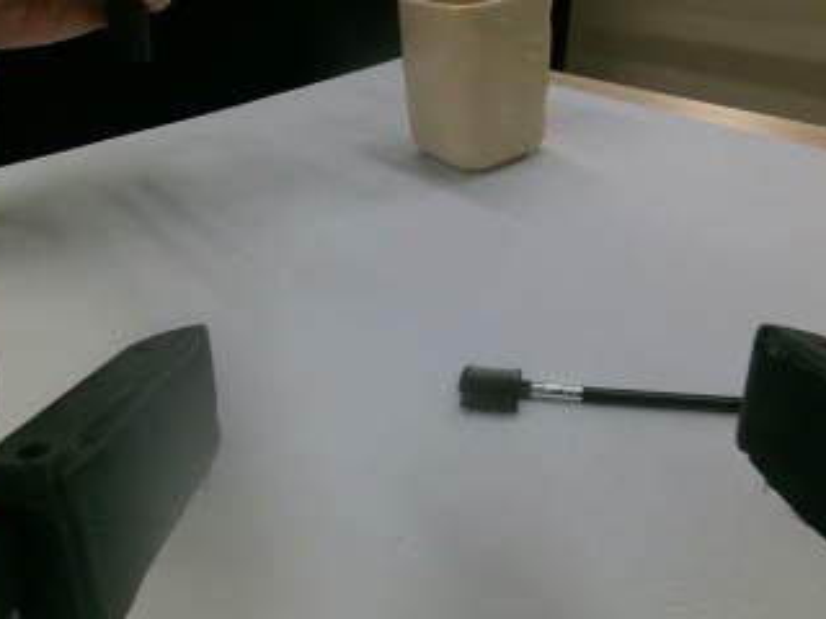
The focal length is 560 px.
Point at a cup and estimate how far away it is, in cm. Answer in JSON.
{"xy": [476, 42], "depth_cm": 34.2}
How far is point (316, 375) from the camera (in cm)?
24.8
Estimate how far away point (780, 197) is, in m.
0.336
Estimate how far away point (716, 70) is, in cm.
138.2
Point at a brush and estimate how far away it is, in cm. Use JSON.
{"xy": [494, 388], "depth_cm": 22.7}
